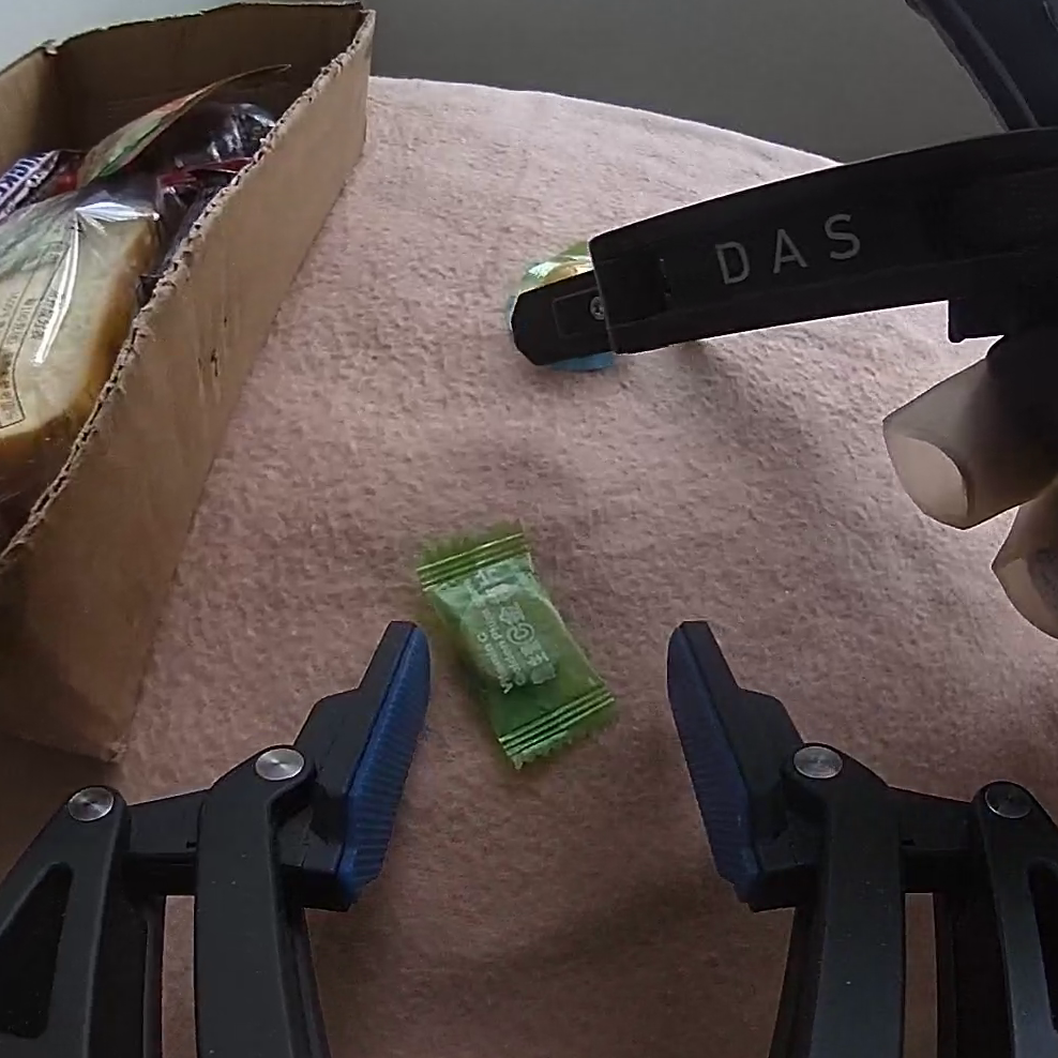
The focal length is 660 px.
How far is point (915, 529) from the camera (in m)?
0.165
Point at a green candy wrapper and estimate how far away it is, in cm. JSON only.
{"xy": [516, 648], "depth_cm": 12.4}
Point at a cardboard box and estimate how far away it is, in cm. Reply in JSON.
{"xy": [209, 357], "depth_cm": 12.2}
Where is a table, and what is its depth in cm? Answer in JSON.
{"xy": [776, 442], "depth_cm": 17.8}
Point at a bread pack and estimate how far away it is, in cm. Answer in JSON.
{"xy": [27, 314], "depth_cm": 10.5}
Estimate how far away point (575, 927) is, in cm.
9.6
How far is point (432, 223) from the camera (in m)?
0.216
